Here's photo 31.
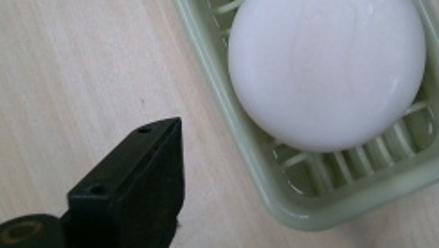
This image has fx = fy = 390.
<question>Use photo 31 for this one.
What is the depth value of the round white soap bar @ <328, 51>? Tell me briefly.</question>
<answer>Approximately 0.117 m.</answer>
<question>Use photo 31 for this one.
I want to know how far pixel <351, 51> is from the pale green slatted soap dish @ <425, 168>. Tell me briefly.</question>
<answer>0.057 m or so.</answer>
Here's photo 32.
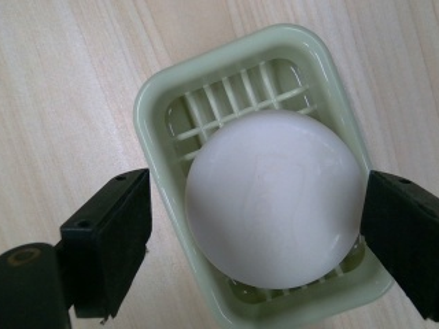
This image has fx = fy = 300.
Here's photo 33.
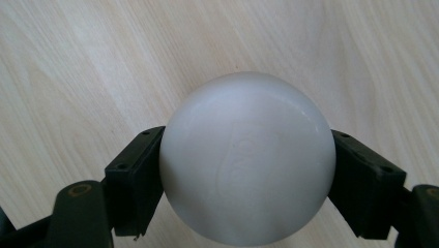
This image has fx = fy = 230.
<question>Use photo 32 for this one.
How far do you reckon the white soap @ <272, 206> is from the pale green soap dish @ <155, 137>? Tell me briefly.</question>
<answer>About 0.056 m apart.</answer>
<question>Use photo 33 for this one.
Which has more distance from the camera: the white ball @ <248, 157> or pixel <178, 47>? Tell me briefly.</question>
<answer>pixel <178, 47></answer>
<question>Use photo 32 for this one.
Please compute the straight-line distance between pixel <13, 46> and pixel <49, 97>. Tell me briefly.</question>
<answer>Estimated: 0.033 m.</answer>
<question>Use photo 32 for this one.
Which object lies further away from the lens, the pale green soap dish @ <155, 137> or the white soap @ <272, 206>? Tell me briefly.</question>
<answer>It's the pale green soap dish.</answer>
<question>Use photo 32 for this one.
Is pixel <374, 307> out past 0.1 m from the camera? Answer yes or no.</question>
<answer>Yes</answer>
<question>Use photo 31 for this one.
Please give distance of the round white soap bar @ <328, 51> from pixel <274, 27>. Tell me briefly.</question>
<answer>It's about 0.018 m.</answer>
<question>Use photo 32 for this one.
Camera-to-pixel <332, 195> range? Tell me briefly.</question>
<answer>0.100 m, roughly.</answer>
